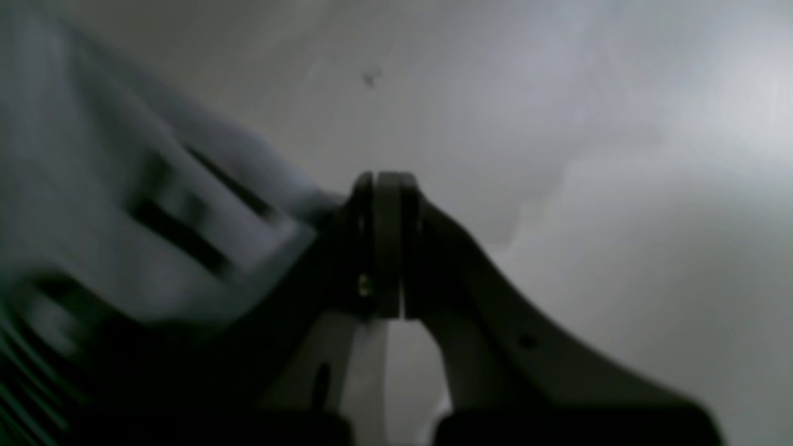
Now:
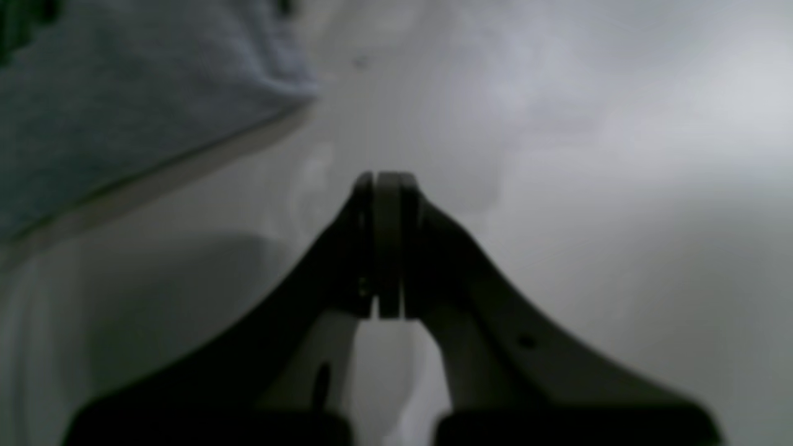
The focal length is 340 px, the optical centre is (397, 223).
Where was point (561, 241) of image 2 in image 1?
[589, 302]
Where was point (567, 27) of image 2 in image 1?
[627, 32]
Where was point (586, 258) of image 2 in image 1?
[617, 322]
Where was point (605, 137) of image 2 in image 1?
[658, 177]
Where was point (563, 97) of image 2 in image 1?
[611, 125]
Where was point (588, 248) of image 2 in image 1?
[621, 310]
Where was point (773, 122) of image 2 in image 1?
out of view
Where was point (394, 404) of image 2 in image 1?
out of view
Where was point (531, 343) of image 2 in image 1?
on the gripper
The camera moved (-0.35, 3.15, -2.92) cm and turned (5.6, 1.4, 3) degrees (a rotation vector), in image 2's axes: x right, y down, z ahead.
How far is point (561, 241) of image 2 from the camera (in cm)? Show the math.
Match in image 1: (589, 302)
Lens distortion: small
Corrected for the turn = (589, 302) rotated by (-5.6, -1.4, -3) degrees = (588, 326)
Shift in y = 326 - 241 = 85 px
Pixels from centre = 326 - 223 = 103 px
Depth = (focal length * move down - pixels from centre * move ahead) / shift = (340 * 3.15 - 103 * (-2.92)) / 85 = (1071 - (-300.76)) / 85 = 1371.76 / 85 = 16.1 cm
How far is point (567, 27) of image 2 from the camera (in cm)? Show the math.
Match in image 1: (627, 32)
Lens distortion: small
Corrected for the turn = (627, 32) rotated by (-5.6, -1.4, -3) degrees = (596, 65)
Shift in y = 65 - 27 = 38 px
Pixels from centre = 65 - 223 = -158 px
Depth = (focal length * move down - pixels from centre * move ahead) / shift = (340 * 3.15 - (-158) * (-2.92)) / 38 = (1071 - 461.36) / 38 = 609.64 / 38 = 16.0 cm
